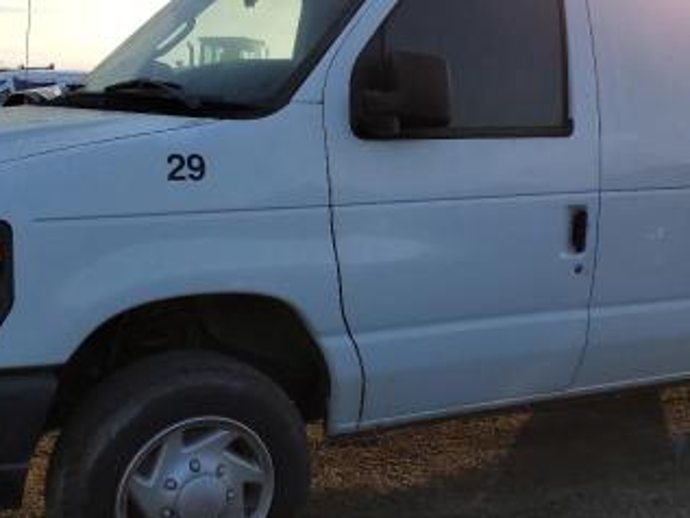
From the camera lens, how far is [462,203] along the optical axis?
392 centimetres

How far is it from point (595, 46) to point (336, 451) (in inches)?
84.7

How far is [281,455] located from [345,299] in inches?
21.1

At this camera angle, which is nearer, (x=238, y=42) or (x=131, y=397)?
(x=131, y=397)

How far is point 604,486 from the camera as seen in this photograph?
488 centimetres

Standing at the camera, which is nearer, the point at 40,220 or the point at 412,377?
the point at 40,220

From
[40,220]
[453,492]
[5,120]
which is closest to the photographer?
[40,220]

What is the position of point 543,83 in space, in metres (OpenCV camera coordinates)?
(0.71, -0.63, 4.16)

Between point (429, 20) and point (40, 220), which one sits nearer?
point (40, 220)

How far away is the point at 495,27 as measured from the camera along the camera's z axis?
13.4ft

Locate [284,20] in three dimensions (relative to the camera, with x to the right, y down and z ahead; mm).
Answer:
(-207, -817, 4027)

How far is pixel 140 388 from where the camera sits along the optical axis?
346 cm

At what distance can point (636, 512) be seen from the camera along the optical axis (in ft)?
15.0

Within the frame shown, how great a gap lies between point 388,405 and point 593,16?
1.63m

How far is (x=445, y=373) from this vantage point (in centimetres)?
401

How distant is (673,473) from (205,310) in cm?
242

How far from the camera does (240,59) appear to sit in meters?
3.98

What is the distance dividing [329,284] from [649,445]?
97.0 inches

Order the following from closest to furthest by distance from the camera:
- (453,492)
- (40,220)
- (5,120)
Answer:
(40,220), (5,120), (453,492)

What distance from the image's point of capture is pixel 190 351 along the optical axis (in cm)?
364

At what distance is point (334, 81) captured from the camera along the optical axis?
3688 millimetres

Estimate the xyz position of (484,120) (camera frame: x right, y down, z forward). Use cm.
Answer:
(48, -48, 403)

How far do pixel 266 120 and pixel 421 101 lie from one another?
18.9 inches
